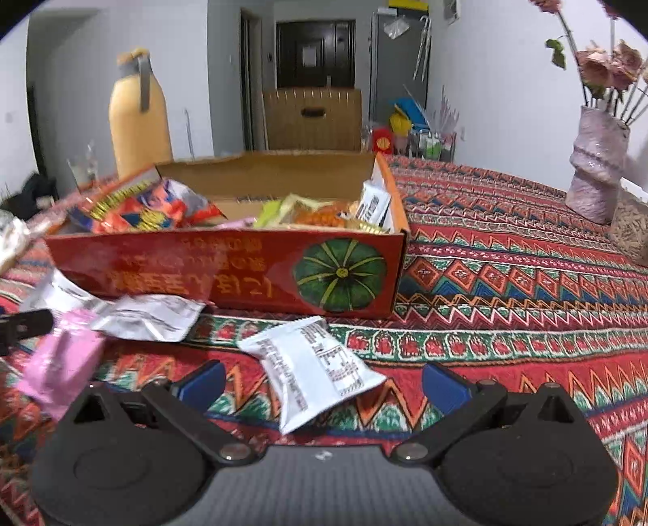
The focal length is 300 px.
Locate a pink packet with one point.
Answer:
[61, 368]

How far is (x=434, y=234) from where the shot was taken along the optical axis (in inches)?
12.89

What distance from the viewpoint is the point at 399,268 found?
0.618 ft

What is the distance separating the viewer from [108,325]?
0.556 ft

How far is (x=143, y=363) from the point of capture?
0.583 ft

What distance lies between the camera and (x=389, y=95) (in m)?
2.441

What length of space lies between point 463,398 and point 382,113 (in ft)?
10.164

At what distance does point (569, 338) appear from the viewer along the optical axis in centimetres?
19.4

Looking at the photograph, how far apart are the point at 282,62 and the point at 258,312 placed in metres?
5.015

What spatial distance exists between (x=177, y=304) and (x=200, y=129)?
2876mm

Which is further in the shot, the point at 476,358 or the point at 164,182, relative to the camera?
the point at 164,182

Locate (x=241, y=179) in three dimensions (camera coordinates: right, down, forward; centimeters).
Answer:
(-11.5, -15.5, 38.2)

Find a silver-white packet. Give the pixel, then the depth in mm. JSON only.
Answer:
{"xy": [150, 318], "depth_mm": 182}

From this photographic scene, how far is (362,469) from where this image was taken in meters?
0.051

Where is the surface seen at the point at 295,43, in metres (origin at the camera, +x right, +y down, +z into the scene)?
(-0.459, -3.823, 3.441)

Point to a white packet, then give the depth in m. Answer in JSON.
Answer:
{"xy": [312, 372], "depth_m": 0.159}

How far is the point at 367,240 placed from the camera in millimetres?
175

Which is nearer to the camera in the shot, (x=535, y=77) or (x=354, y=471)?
(x=354, y=471)

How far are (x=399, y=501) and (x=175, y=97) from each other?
10.438 ft

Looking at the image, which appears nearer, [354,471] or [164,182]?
[354,471]
